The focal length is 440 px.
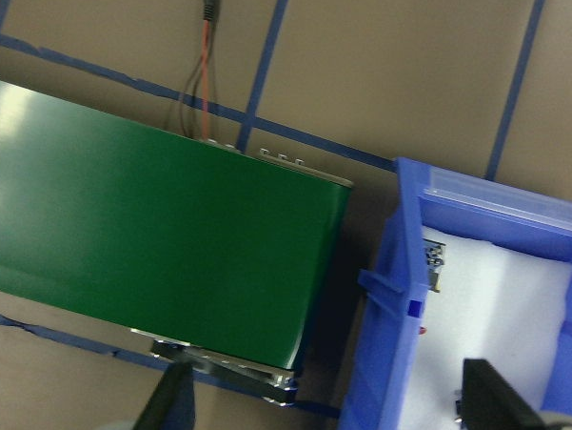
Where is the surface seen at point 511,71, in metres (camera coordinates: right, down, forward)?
(0.218, -0.138, 0.422)

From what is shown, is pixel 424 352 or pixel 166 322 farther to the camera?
pixel 424 352

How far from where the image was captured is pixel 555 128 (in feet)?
1.40

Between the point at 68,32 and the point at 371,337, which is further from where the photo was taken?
the point at 68,32

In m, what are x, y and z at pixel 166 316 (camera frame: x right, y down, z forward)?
(-0.090, 0.076, 0.336)

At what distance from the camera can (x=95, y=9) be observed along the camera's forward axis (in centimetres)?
39.8

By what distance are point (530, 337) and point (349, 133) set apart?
24.7 cm

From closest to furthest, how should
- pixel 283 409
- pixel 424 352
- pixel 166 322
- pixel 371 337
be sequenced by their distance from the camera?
pixel 166 322 < pixel 371 337 < pixel 424 352 < pixel 283 409

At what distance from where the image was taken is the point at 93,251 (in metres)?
0.33

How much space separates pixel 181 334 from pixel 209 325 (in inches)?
0.86

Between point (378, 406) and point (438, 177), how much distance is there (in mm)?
184

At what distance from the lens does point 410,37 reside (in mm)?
415

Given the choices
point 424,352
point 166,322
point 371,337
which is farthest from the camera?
point 424,352

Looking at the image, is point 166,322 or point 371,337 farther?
point 371,337

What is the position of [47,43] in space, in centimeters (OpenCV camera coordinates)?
(-21.4, -15.4, 39.7)

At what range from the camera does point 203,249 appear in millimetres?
340

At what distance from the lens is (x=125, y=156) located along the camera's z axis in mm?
336

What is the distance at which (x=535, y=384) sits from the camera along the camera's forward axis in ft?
1.30

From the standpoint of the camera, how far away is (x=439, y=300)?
0.39m

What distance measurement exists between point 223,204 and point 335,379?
20.4cm

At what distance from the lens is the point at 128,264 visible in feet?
1.10

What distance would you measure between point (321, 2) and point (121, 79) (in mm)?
197

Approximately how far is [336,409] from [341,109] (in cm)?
28.3
